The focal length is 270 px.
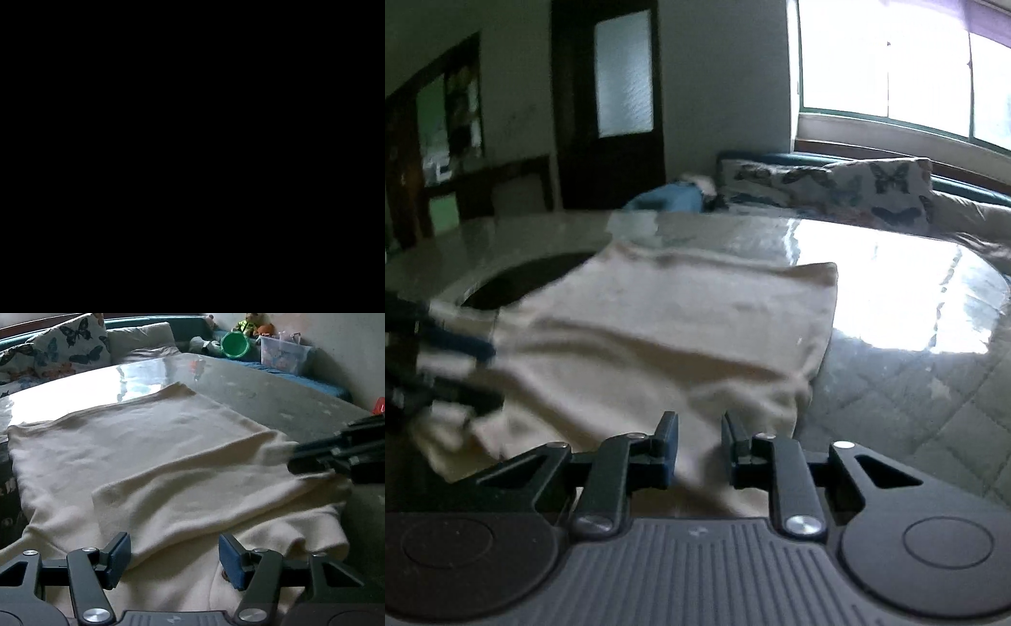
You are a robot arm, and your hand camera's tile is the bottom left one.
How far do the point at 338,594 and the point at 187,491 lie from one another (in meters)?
0.17

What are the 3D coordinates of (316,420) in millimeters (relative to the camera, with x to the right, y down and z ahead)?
(198, -79, 394)

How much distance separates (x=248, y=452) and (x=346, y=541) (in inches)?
5.44

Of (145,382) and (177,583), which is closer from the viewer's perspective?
(177,583)

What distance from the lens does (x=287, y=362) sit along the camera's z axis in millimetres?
1876

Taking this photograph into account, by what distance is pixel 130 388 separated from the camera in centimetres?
46.4

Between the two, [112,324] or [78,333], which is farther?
[112,324]

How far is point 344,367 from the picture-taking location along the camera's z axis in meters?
1.76

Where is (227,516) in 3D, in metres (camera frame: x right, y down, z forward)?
(0.026, 0.035, 0.197)

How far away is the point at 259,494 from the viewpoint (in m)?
0.22

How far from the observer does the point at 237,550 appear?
116 millimetres

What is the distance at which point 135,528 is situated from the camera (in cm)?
18.4

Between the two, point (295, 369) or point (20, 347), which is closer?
point (20, 347)

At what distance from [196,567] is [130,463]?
13.8 cm

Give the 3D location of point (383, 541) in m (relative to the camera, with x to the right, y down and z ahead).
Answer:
(0.170, 0.062, 0.188)

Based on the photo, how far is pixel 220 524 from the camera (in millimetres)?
190

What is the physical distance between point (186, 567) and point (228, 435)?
7.39 inches

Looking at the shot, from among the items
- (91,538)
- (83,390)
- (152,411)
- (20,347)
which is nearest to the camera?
(91,538)

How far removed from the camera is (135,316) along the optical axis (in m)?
2.09

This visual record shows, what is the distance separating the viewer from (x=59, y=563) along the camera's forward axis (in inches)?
3.60

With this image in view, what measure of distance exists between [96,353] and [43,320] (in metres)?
0.66

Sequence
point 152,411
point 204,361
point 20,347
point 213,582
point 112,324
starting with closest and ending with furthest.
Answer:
point 213,582
point 152,411
point 204,361
point 20,347
point 112,324

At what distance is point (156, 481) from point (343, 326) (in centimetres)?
216.5
